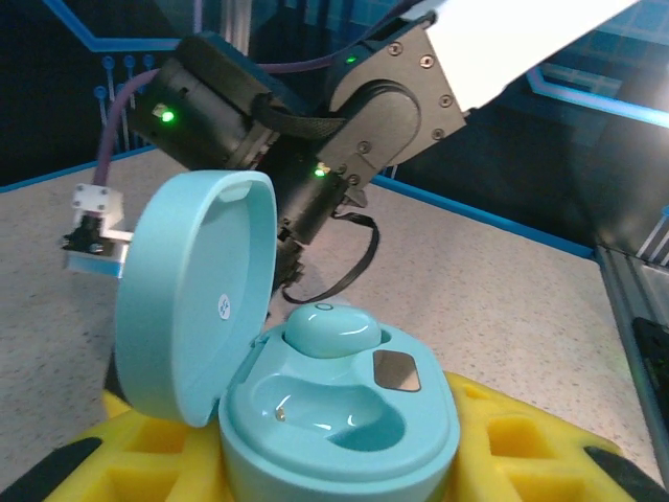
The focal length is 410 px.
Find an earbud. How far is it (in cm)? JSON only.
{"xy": [321, 329], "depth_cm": 8.2}
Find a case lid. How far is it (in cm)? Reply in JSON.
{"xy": [199, 276], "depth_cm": 6.9}
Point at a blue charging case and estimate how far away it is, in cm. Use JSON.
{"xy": [330, 403], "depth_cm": 6.9}
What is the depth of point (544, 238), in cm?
68.3
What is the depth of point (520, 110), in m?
0.639
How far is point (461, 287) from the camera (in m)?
0.485
